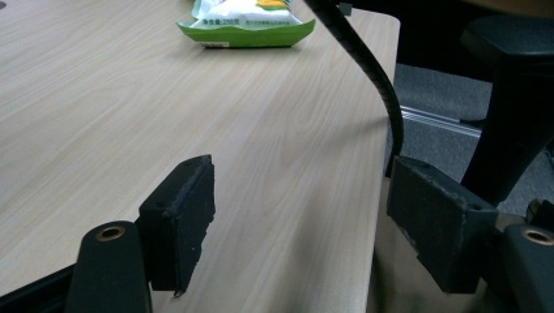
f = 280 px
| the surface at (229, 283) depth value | 15 centimeters |
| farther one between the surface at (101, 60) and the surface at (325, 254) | the surface at (101, 60) |
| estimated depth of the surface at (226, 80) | 28 centimeters |
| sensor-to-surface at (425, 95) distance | 132 centimeters |
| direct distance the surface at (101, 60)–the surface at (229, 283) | 27 centimeters |
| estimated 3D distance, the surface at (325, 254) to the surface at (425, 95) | 138 centimeters |
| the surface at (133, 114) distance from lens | 24 centimeters |
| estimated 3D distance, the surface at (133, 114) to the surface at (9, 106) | 10 centimeters |
